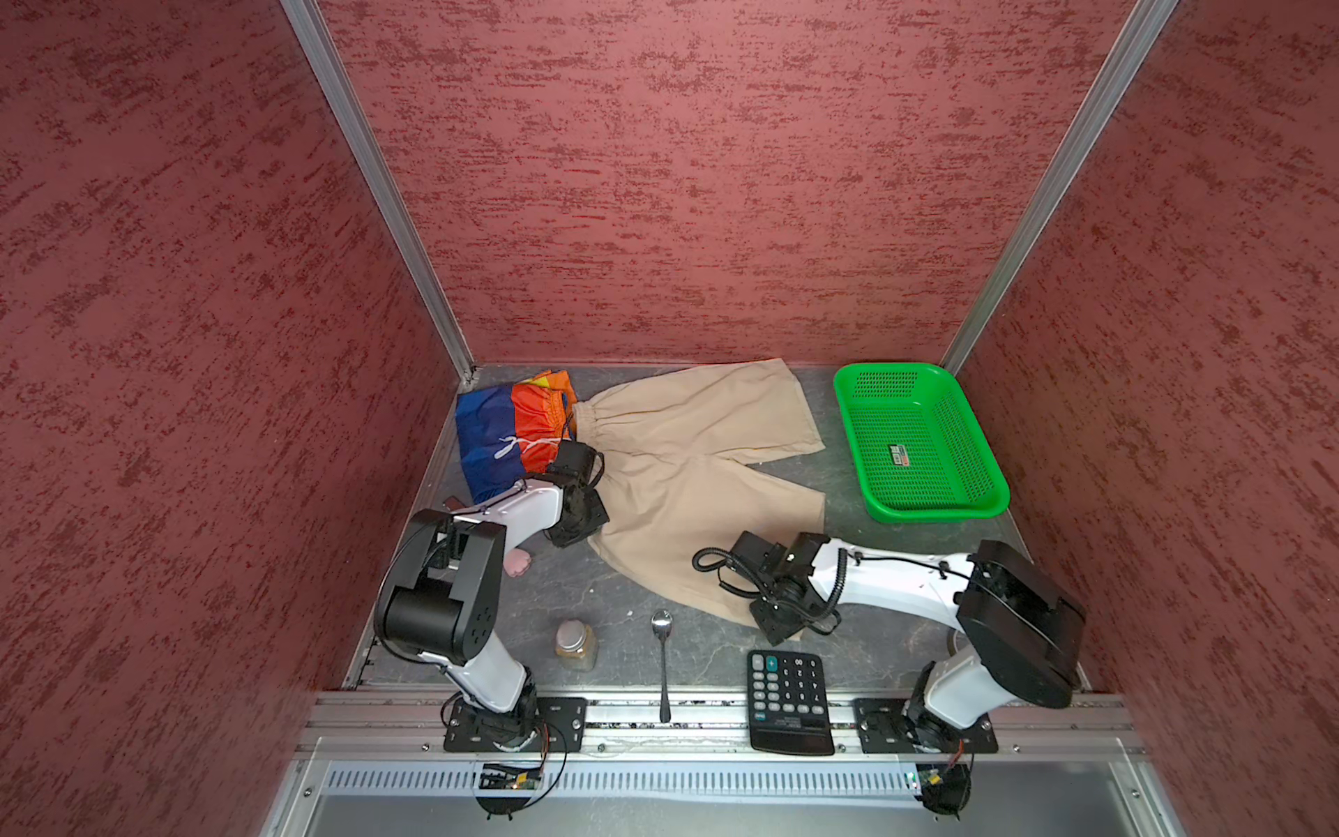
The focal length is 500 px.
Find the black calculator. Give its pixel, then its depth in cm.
(791, 702), 75.7 cm
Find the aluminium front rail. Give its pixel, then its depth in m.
(1064, 729), 0.772 m
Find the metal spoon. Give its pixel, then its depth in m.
(662, 621), 0.847 m
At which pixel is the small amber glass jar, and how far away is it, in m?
(575, 642), 0.723 m
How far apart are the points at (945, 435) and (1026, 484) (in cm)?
17.3
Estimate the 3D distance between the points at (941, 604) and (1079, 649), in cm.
11.4
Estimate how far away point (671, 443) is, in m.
1.08
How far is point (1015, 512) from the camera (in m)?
1.04
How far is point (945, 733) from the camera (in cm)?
64.9
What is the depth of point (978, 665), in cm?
52.9
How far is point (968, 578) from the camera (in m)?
0.48
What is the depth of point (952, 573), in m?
0.49
